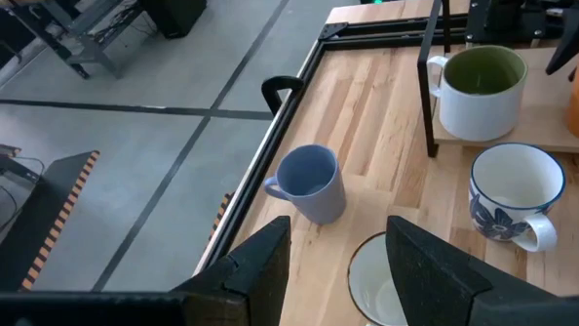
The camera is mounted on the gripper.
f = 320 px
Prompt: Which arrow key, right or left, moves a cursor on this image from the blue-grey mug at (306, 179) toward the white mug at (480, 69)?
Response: Right

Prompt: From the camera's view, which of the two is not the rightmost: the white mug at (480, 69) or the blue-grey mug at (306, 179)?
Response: The blue-grey mug

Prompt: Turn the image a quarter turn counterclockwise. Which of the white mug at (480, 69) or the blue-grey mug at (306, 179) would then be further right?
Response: The blue-grey mug

